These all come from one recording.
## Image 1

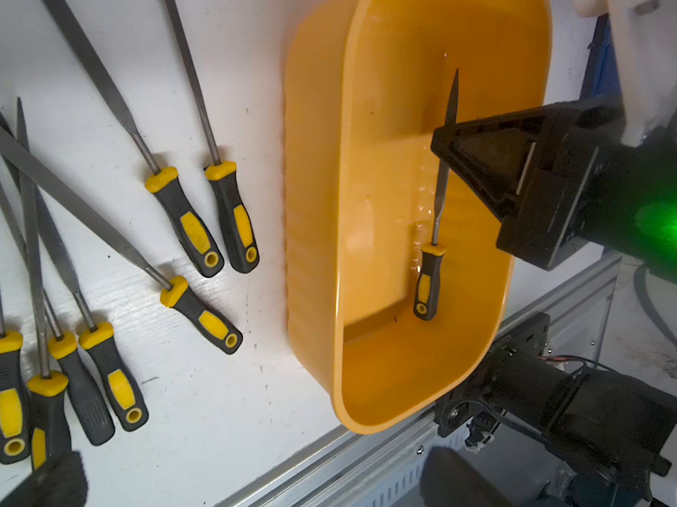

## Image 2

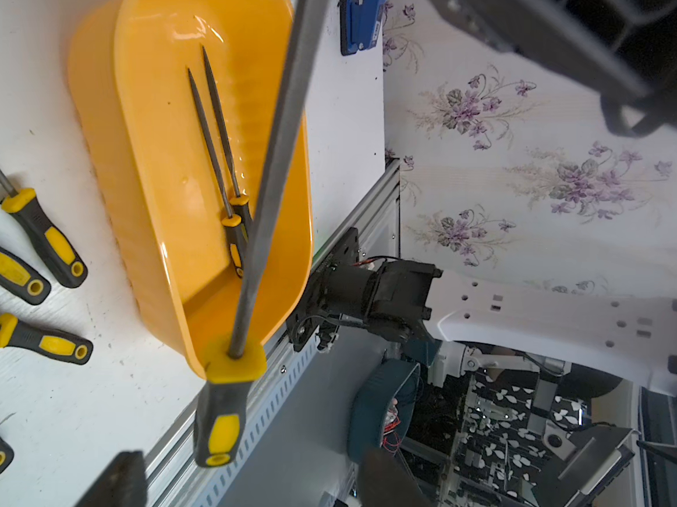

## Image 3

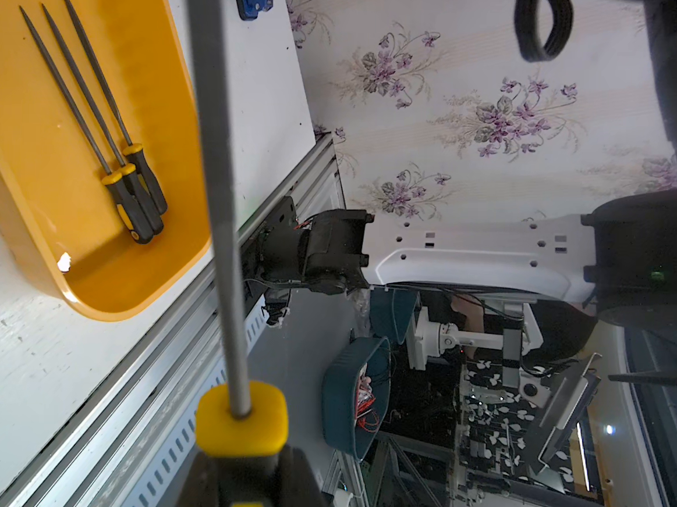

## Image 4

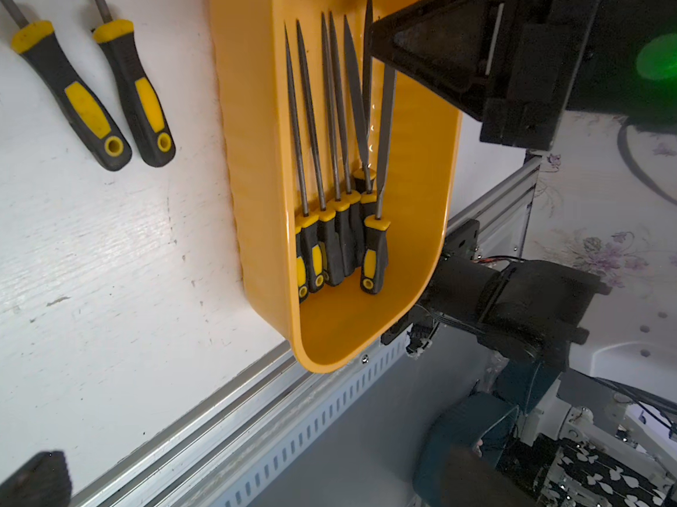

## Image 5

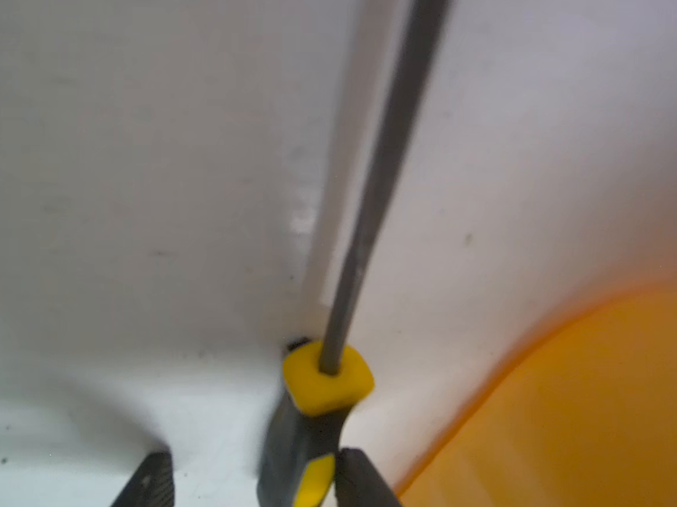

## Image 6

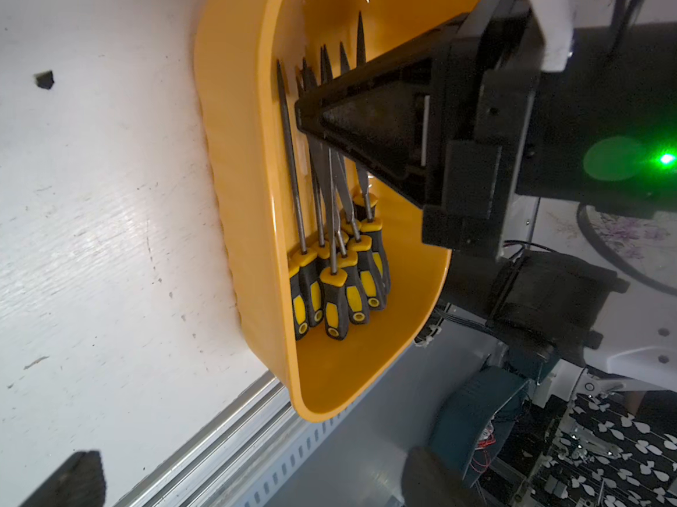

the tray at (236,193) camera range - 0.179 m
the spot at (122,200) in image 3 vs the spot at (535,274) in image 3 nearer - the spot at (122,200) in image 3
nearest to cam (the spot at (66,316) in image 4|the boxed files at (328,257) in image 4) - the spot at (66,316) in image 4
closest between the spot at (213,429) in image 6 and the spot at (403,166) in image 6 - the spot at (403,166) in image 6
